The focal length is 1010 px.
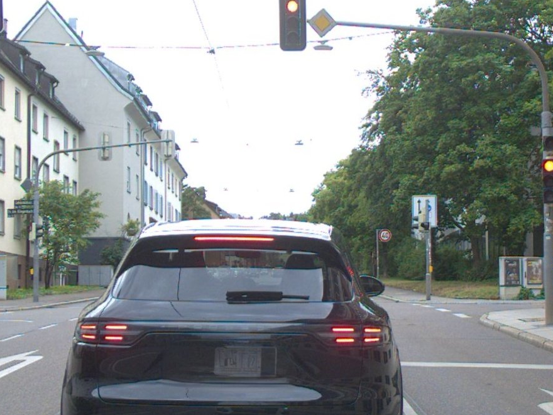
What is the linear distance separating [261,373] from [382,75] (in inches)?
1991

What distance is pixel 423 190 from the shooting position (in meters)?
43.3

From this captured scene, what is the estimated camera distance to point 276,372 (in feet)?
17.2

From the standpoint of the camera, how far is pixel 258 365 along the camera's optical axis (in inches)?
209

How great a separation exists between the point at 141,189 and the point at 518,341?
61.0 metres

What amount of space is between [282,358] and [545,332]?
13360mm

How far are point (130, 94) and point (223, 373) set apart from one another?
65123mm

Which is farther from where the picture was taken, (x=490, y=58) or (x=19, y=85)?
(x=19, y=85)

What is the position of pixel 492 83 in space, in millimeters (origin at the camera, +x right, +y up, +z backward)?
(9647, 5274, -45248)

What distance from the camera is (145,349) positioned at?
5.25 meters

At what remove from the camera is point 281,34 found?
19.3m

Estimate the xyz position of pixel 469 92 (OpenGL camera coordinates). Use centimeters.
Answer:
(806, 455, -4228)

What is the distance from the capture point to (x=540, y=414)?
942 cm

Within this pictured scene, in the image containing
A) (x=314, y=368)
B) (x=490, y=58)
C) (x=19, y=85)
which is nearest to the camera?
(x=314, y=368)

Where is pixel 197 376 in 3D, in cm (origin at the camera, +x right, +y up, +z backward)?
(-41, -84, -529)

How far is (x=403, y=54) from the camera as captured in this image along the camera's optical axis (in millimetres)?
45026

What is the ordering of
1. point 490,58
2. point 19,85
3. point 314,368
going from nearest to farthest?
1. point 314,368
2. point 490,58
3. point 19,85

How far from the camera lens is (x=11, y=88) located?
169 feet

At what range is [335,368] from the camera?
532 centimetres

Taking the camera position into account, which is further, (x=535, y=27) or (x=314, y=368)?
(x=535, y=27)

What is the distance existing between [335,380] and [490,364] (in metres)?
8.98

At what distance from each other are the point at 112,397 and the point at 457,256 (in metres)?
57.2
